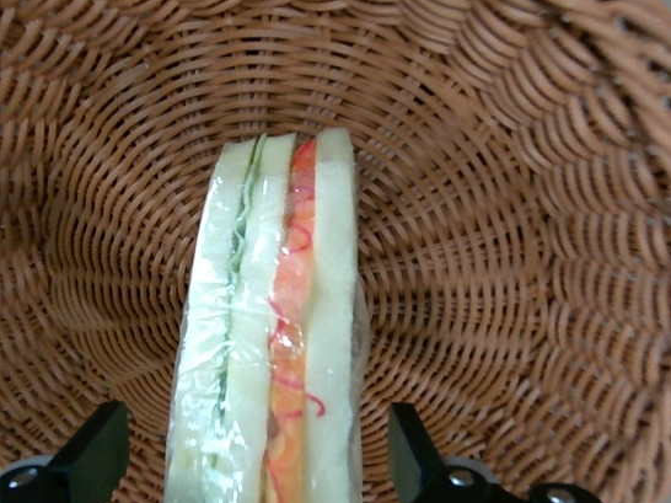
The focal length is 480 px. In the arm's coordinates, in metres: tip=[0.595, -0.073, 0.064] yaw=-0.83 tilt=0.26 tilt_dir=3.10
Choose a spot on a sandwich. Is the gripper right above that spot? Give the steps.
Sandwich: pixel (270, 364)
Where the gripper would land: (261, 412)
Error right in the picture ≈ 0.010 m
Error up in the picture ≈ 0.033 m
Picture right, in the arm's axes = (cos(yaw), sin(yaw)) = (cos(-0.83), sin(-0.83)) = (0.675, -0.738)
Picture up, in the arm's axes = (-sin(yaw), cos(yaw)) = (0.738, 0.675)
Move = error right × picture right + error up × picture up = 0.010 × (0.675, -0.738) + 0.033 × (0.738, 0.675) = (0.031, 0.015) m
New position = tip + move = (0.595, -0.073) + (0.031, 0.015) = (0.626, -0.058) m
Length of the move = √(0.031² + 0.015²) = 0.034 m
Lined up (within 0.02 m)? 0.034 ≥ 0.02, so no
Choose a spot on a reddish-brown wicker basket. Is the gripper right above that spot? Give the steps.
Reddish-brown wicker basket: pixel (515, 204)
Where the gripper would land: (261, 412)
Error right in the picture ≈ 0.086 m
Error up in the picture ≈ 0.063 m
Picture right, in the arm's axes = (cos(yaw), sin(yaw)) = (cos(-0.83), sin(-0.83)) = (0.675, -0.738)
Picture up, in the arm's axes = (-sin(yaw), cos(yaw)) = (0.738, 0.675)
Move = error right × picture right + error up × picture up = 0.086 × (0.675, -0.738) + 0.063 × (0.738, 0.675) = (0.105, -0.021) m
New position = tip + move = (0.595, -0.073) + (0.105, -0.021) = (0.700, -0.094) m
Length of the move = √(0.105² + (-0.021)²) = 0.107 m
Lined up (within 0.02 m)? 0.107 ≥ 0.02, so no
